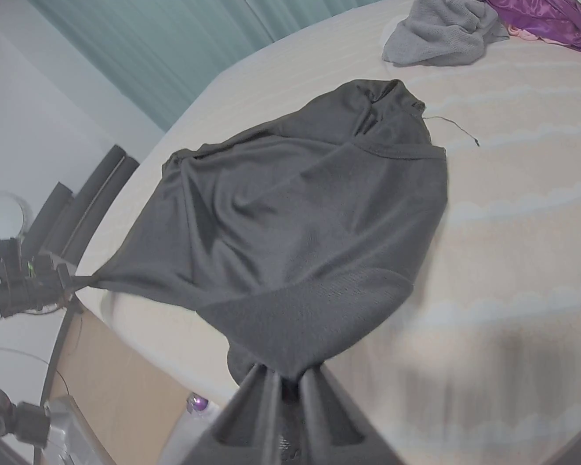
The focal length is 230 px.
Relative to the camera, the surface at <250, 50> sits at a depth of 1.375 metres.
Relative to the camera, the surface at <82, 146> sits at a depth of 1.708 metres.
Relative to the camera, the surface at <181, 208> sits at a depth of 0.358 metres.
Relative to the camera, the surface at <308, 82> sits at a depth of 0.423 metres.
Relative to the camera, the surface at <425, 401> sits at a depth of 0.106 metres.
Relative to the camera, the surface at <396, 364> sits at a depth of 0.126 metres.
